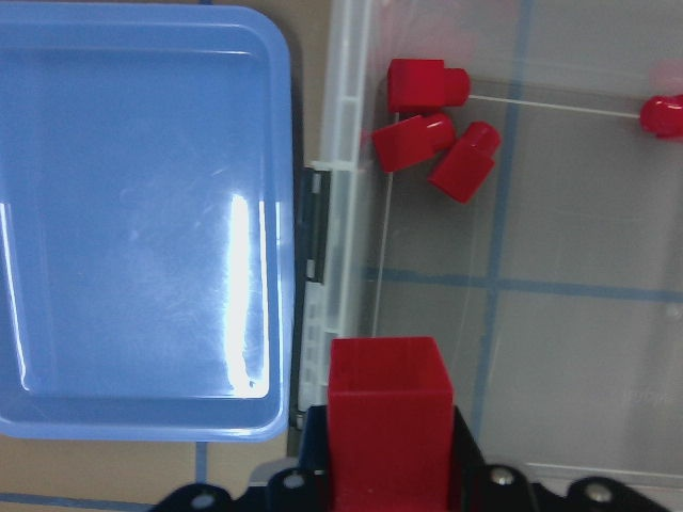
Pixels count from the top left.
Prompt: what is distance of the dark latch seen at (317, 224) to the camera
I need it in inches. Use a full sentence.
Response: Along the camera's viewing axis, the dark latch seen at (317, 224) is 9.0 inches out.

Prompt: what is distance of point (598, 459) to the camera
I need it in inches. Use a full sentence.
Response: Along the camera's viewing axis, point (598, 459) is 17.3 inches out.

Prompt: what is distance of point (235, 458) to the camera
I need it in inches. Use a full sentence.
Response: Along the camera's viewing axis, point (235, 458) is 17.2 inches out.

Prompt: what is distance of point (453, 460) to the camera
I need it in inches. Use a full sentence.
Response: Along the camera's viewing axis, point (453, 460) is 5.1 inches out.

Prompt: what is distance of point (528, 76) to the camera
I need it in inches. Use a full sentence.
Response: Along the camera's viewing axis, point (528, 76) is 14.7 inches out.

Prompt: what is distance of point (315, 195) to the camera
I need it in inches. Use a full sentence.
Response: Along the camera's viewing axis, point (315, 195) is 9.0 inches out.

